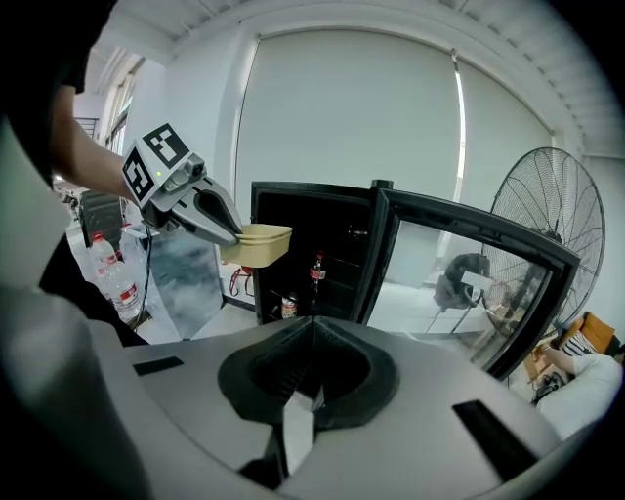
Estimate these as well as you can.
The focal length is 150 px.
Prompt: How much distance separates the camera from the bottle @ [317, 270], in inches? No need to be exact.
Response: 21 in, roughly.

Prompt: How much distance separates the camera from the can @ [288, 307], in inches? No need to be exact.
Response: 21 in, roughly.

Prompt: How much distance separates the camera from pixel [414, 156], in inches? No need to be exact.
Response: 34 in, roughly.

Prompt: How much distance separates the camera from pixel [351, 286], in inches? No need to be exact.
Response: 24 in, roughly.

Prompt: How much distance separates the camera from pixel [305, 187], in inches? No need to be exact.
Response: 13 in, roughly.

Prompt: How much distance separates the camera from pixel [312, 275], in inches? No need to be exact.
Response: 22 in, roughly.

